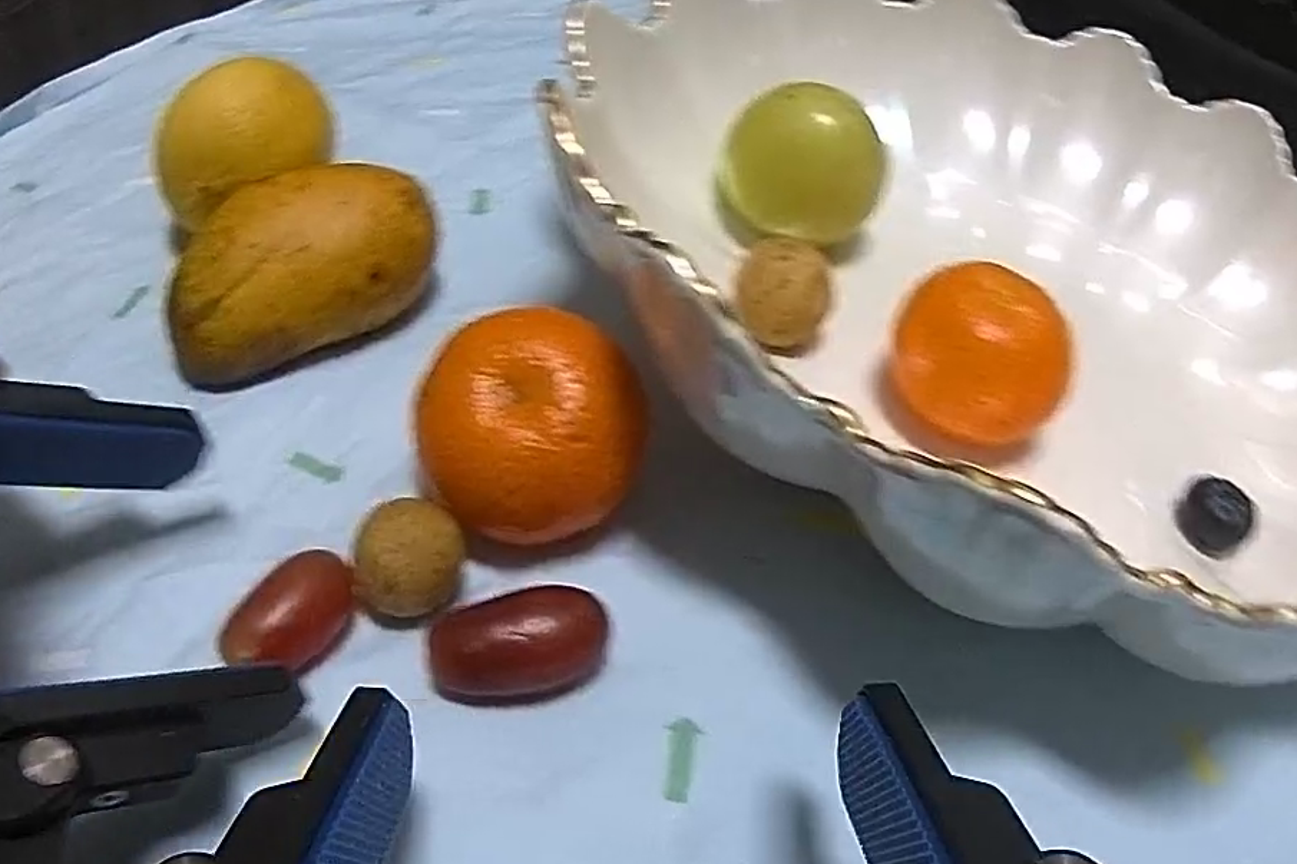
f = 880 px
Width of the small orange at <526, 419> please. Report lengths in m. 0.044 metres.
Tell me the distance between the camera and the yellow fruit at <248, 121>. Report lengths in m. 0.207 metres.
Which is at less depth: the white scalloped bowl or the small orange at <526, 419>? The small orange.
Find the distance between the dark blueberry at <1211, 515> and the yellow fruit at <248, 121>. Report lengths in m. 0.265 metres.
